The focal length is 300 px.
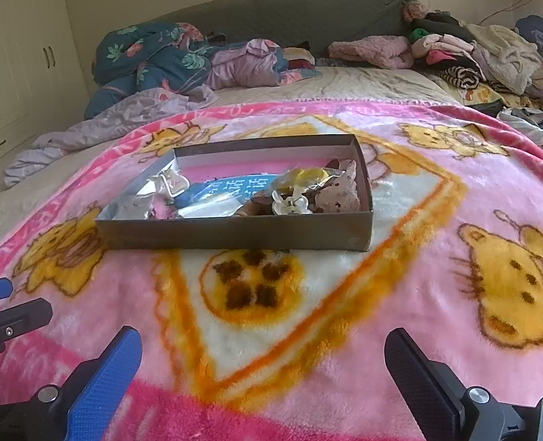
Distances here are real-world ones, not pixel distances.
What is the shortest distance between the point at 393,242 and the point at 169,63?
53.81 inches

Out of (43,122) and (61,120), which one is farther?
(61,120)

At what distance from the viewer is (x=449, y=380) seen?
2.67 inches

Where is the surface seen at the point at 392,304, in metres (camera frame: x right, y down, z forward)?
(0.094, 0.063, 0.214)

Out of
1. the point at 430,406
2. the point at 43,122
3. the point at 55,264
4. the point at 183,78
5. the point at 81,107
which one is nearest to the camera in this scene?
the point at 430,406

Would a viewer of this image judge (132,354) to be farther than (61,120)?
No

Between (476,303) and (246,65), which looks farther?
(246,65)

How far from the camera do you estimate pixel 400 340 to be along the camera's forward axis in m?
0.094

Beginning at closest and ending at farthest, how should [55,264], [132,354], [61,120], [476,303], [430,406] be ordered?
[430,406]
[132,354]
[476,303]
[55,264]
[61,120]

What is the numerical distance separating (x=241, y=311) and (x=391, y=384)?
0.422 feet

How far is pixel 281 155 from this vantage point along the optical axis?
18.32 inches

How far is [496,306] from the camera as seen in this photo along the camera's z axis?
0.614 feet

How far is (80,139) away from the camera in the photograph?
949mm

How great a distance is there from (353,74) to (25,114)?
244.9cm

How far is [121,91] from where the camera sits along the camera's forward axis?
47.90 inches

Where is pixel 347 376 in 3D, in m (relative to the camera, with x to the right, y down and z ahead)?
(0.051, 0.101, 0.174)

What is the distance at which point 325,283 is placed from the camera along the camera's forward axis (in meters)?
0.245

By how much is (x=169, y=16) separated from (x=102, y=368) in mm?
2593

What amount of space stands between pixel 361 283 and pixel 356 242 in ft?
0.143

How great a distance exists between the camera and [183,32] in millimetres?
1306

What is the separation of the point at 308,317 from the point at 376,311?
0.175 ft

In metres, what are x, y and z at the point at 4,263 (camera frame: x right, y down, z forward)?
(-0.437, 0.058, 0.347)

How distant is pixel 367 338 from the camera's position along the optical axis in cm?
19.5
